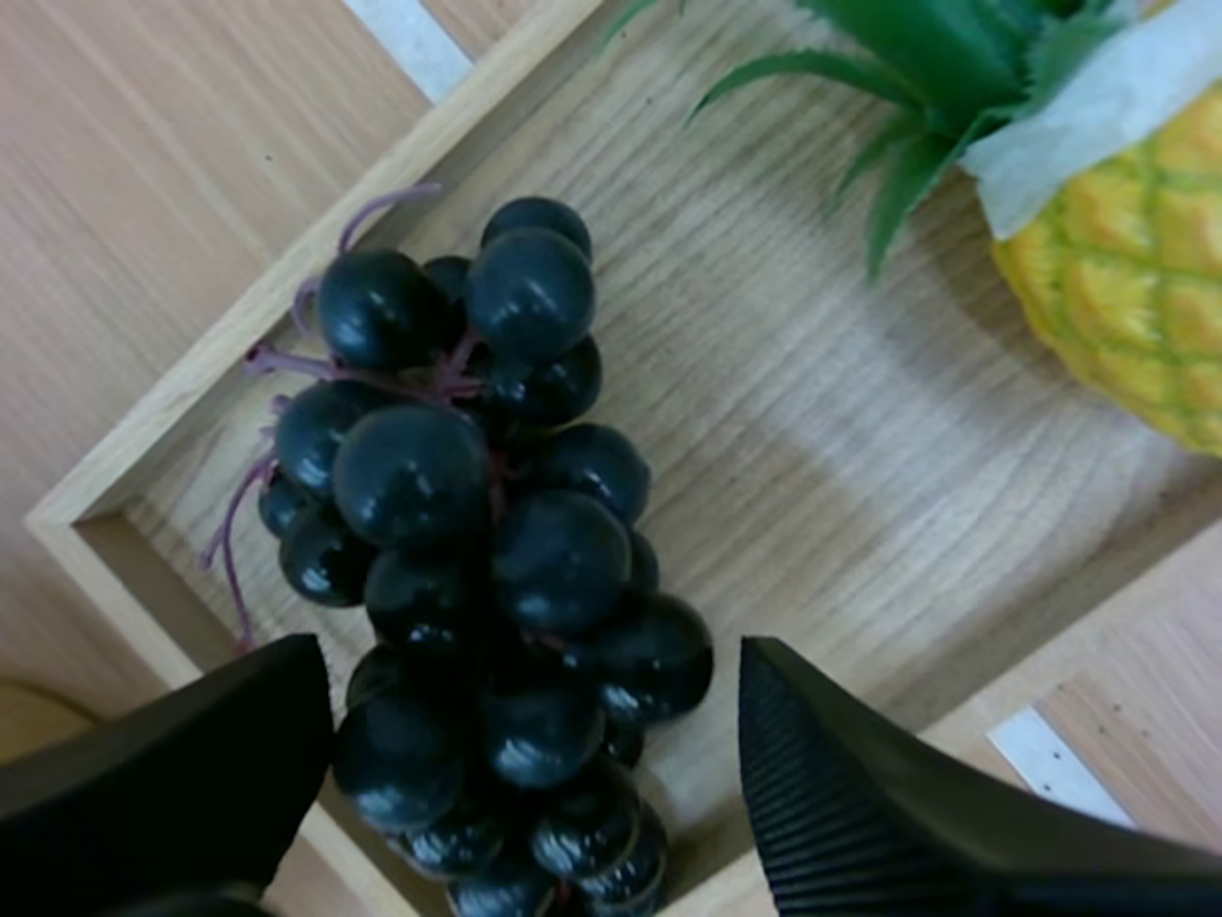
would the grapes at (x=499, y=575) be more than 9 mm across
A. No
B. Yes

B

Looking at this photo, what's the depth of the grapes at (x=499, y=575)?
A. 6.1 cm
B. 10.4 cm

B

